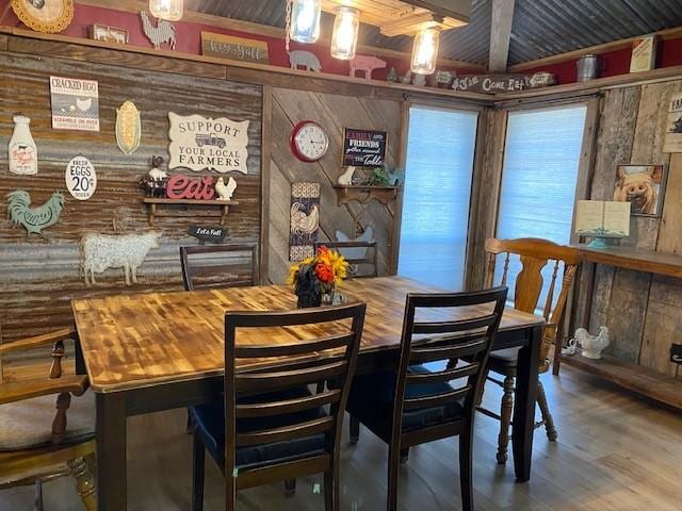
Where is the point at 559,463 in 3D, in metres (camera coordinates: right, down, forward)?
(1.06, 1.01, 2.46)

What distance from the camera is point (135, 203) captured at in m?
3.27

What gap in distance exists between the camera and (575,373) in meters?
3.66

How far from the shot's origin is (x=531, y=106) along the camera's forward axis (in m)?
4.22

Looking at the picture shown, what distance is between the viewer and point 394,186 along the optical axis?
4090mm

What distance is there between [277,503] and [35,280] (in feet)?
6.74

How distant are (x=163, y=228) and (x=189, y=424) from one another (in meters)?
1.36

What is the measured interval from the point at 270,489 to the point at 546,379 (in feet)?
7.22

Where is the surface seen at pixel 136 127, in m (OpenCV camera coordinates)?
(-1.29, -0.81, 3.19)

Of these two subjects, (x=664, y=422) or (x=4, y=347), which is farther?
(x=664, y=422)

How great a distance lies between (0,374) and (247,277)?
1258 millimetres

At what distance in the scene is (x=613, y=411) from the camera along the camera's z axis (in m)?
3.06

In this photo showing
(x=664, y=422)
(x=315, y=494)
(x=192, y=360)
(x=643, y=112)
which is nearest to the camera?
(x=192, y=360)

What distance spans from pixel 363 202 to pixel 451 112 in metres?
1.18

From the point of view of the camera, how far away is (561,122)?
404 cm

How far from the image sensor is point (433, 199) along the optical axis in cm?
449

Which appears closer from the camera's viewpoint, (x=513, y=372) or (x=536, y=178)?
(x=513, y=372)

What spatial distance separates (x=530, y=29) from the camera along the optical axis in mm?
3967

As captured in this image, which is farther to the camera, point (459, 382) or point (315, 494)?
point (459, 382)

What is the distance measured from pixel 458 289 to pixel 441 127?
1.50 m

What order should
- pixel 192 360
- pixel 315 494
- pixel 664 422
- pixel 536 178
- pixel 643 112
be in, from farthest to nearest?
pixel 536 178 → pixel 643 112 → pixel 664 422 → pixel 315 494 → pixel 192 360

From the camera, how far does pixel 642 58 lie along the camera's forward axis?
3.42 metres

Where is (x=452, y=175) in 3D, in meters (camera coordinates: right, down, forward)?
(1.00, -0.72, 4.54)
